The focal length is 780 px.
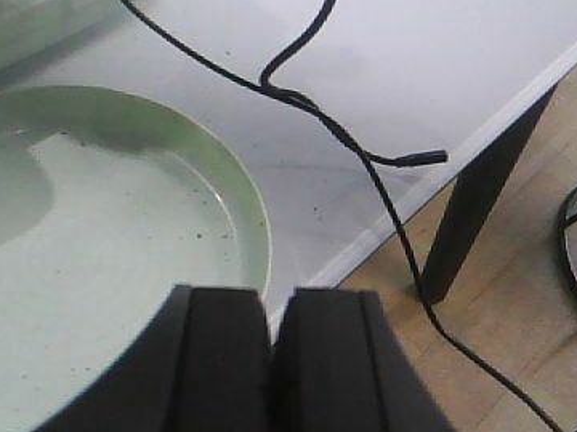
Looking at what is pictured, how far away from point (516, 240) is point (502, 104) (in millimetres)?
1032

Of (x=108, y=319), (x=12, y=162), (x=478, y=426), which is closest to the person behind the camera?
(x=108, y=319)

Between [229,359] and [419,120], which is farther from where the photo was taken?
[419,120]

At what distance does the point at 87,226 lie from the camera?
0.373 meters

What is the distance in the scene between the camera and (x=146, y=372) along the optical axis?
0.089 metres

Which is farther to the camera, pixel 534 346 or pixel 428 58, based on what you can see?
pixel 534 346

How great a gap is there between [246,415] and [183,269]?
0.936ft

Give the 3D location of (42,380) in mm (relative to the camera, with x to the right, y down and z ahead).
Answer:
(-101, 67, 328)

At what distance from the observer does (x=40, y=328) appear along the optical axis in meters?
0.340

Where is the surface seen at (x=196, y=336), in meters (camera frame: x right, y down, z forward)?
(-0.011, 0.015, 0.099)

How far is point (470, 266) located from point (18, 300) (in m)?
1.152

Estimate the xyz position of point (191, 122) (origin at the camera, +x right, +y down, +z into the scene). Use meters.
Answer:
(-0.050, -0.048, 0.398)

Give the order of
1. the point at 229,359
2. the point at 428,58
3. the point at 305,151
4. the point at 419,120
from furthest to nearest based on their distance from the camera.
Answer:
the point at 428,58 > the point at 419,120 > the point at 305,151 > the point at 229,359

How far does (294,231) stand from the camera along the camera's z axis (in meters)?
0.399

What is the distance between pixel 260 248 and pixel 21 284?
108mm

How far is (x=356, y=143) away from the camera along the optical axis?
0.436 meters

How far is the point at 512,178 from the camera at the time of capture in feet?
5.106

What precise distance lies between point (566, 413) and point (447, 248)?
1.119 feet

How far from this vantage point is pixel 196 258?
37.3 centimetres

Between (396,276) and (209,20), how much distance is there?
94.6cm

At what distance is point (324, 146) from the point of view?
1.428 ft

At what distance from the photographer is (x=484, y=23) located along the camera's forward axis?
1.714 feet

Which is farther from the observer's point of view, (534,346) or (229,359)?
(534,346)
